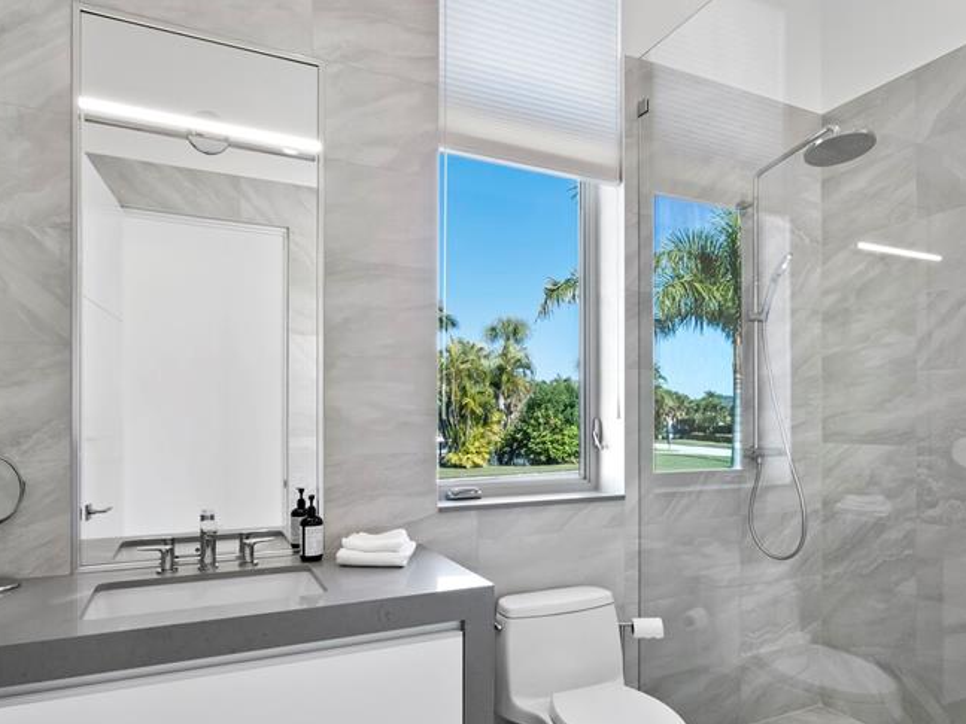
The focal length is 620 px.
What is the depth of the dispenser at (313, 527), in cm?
180.9
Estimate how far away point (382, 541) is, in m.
1.784
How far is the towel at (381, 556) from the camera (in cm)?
180.4
